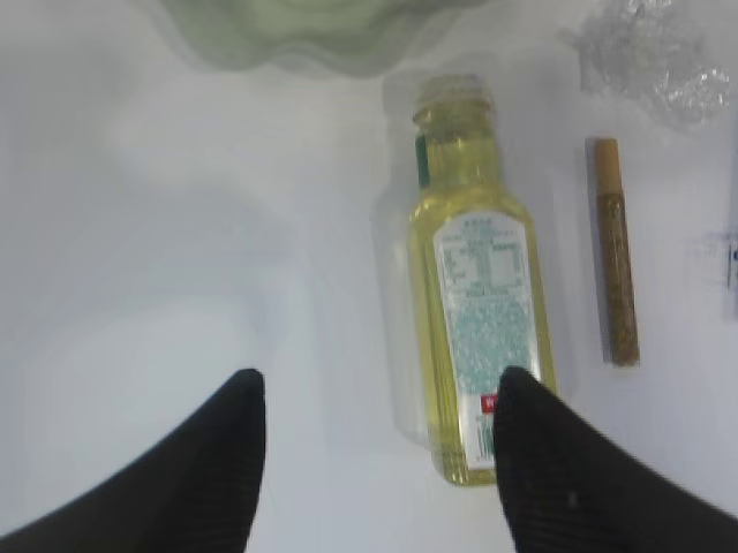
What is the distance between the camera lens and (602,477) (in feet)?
0.256

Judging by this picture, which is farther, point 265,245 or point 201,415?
point 265,245

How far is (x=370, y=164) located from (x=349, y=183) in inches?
0.64

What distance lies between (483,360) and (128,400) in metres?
0.188

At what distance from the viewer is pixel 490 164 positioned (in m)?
0.276

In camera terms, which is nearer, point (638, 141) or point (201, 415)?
point (201, 415)

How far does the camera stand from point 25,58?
0.314 meters

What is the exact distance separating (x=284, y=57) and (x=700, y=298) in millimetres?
272

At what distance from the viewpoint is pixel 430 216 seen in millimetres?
265

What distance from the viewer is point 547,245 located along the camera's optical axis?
32.1 cm

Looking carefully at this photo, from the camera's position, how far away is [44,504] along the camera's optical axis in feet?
0.972

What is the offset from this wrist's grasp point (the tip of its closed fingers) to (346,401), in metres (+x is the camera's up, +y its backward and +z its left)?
(-0.046, -0.188, 0.015)

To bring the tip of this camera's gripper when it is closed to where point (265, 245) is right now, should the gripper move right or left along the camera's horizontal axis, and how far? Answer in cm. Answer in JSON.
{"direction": "left", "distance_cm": 5.9}

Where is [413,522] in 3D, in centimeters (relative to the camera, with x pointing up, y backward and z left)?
(-14.2, -30.5, -2.4)

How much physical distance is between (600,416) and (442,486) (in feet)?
0.313

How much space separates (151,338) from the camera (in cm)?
30.5

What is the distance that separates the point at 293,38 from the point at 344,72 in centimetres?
3.4

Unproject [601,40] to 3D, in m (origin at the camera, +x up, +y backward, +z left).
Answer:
(0.126, -0.331, -0.134)

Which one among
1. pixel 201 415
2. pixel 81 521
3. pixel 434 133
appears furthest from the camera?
pixel 434 133

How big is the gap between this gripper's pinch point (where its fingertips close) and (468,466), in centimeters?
15.0

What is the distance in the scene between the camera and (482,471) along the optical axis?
0.820ft

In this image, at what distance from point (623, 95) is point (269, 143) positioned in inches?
8.06

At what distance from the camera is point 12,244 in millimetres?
306

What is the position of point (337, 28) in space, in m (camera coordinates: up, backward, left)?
(0.131, -0.324, 0.018)

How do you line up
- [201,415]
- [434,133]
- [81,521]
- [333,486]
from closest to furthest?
[81,521] → [201,415] → [434,133] → [333,486]

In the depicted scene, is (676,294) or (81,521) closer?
(81,521)

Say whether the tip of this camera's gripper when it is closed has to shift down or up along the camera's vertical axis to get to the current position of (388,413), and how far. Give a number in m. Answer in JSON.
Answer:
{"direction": "down", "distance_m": 0.053}
